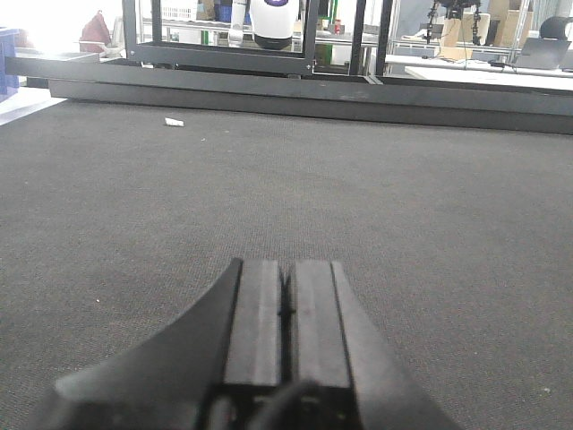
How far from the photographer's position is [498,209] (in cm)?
55.3

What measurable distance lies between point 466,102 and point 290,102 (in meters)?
0.37

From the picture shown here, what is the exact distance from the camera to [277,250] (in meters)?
0.42

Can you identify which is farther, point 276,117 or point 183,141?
point 276,117

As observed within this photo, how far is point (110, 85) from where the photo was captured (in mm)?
934

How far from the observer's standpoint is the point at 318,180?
603 millimetres

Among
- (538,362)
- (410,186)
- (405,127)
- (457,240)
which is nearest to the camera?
(538,362)

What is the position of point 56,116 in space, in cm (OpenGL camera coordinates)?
(-40.4, 14.4, -82.1)

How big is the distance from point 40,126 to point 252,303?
783 millimetres

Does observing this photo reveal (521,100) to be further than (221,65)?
No

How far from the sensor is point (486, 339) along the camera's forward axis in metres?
0.32

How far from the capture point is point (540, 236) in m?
0.49

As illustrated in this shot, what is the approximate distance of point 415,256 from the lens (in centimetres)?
42.9

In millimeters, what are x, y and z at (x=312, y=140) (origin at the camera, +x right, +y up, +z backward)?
(64, 98, -789)

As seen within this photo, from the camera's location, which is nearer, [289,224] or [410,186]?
[289,224]

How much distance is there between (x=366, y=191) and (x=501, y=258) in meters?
0.19

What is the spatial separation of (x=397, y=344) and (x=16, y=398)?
0.24m

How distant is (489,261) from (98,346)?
1.160 ft

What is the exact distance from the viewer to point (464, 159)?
738 mm

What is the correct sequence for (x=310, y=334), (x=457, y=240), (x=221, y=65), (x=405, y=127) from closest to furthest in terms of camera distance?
(x=310, y=334) < (x=457, y=240) < (x=405, y=127) < (x=221, y=65)

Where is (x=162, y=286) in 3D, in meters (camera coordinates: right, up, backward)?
(-0.091, -0.073, -0.354)

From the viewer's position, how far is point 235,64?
1.55 meters

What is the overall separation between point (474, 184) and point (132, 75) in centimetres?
69.2
